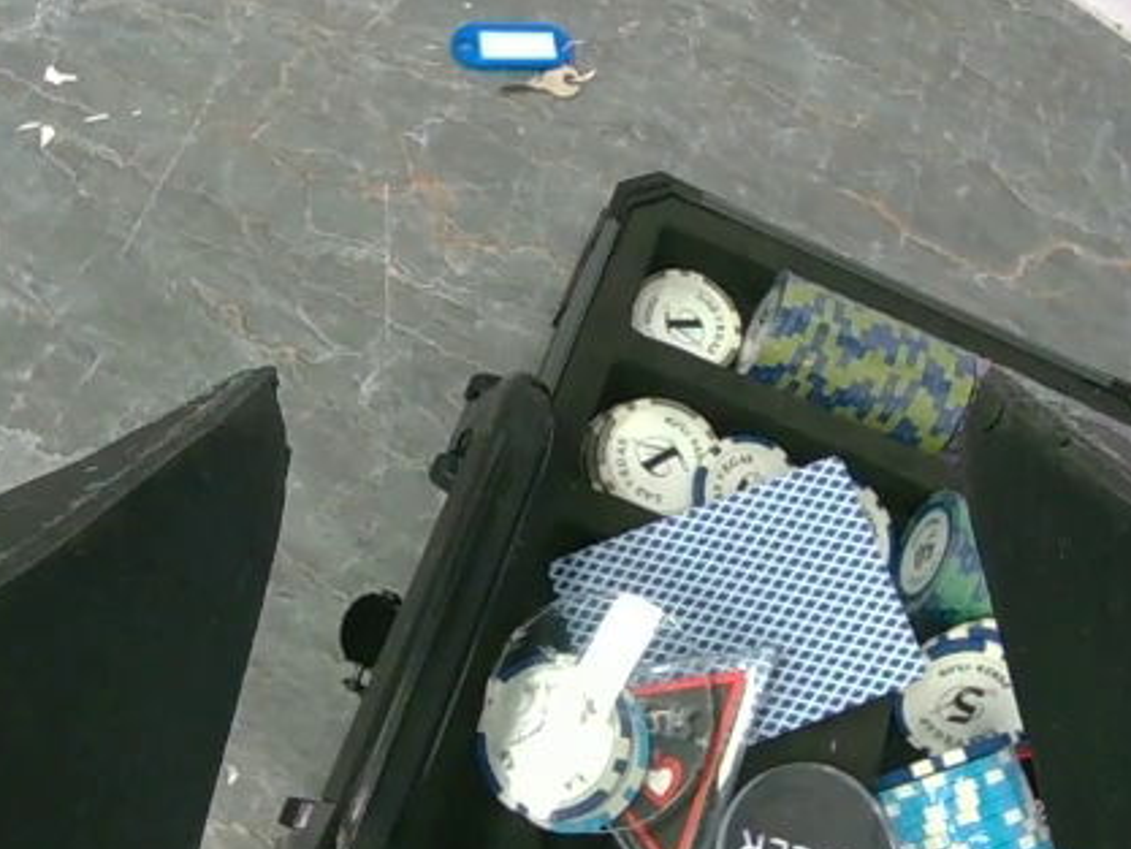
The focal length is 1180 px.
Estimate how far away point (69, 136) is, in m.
0.404
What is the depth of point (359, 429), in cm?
38.0
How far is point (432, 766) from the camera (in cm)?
26.0
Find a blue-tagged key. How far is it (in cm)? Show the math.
Position in the image: (500, 44)
Endpoints: (451, 47), (573, 47)
Size in pixels = 573 - 451 = 122 px
Physical size ≈ 4.8 cm
Distance from the camera = focal length × physical size / size in pixels = 1180 × 4.8 / 122 = 46.4 cm
